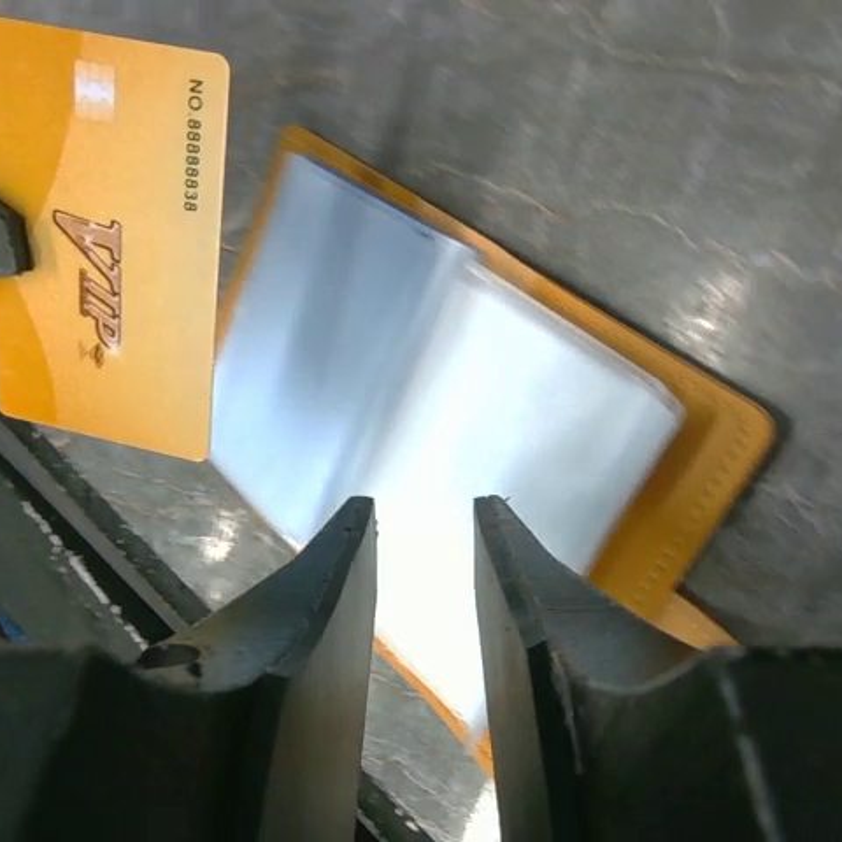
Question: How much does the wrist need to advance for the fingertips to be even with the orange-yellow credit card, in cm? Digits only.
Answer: 5.9

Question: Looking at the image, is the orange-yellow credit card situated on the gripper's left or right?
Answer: left

